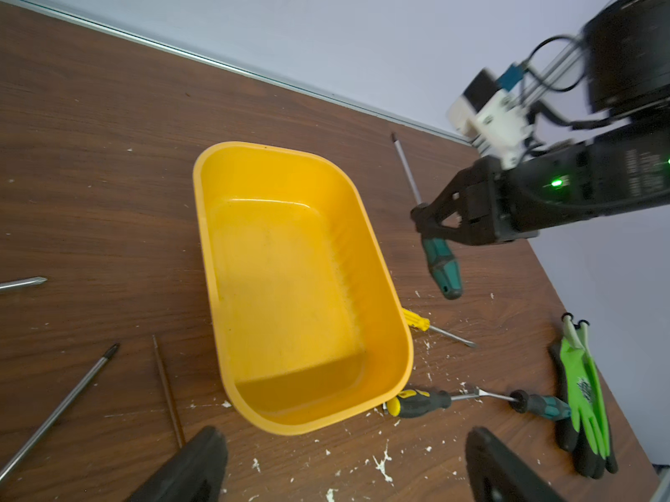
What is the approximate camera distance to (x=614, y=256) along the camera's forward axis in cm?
52.2

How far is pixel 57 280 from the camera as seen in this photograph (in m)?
0.221

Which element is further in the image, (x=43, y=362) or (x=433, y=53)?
(x=433, y=53)

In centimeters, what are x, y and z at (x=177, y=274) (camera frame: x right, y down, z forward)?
(-14.3, 2.1, 26.0)

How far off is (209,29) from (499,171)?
1.394 feet

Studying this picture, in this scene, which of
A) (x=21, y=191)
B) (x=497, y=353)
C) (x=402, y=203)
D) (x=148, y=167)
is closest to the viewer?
(x=21, y=191)

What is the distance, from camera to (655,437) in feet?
1.483

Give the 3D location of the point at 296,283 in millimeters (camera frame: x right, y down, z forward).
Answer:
(-41, 34, 303)

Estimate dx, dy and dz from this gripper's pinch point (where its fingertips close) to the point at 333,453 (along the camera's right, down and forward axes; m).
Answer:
(-0.003, 0.112, 0.149)

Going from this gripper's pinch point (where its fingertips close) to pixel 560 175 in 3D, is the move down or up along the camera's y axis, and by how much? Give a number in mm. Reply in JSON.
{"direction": "up", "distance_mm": 108}

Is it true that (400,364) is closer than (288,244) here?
Yes

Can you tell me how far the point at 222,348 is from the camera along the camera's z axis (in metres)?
0.183

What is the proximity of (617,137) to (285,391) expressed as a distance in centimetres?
30.2

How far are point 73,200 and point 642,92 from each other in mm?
419

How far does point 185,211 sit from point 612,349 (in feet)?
2.443

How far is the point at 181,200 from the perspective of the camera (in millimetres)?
298

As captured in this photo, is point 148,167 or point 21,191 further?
point 148,167

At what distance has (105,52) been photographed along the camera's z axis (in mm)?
354

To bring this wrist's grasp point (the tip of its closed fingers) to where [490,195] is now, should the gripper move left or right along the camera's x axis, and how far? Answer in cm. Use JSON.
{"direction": "right", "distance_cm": 12.5}

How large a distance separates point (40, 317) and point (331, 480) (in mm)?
253

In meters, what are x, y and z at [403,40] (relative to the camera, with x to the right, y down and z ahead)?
(0.116, -0.329, 0.495)

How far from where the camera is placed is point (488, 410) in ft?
1.117

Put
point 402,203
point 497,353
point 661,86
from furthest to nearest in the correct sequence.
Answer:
point 402,203 → point 497,353 → point 661,86

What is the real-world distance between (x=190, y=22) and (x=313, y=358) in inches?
17.49

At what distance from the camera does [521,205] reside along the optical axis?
227 mm

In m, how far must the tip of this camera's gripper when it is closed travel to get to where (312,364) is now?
0.184

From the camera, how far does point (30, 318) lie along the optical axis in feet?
0.665
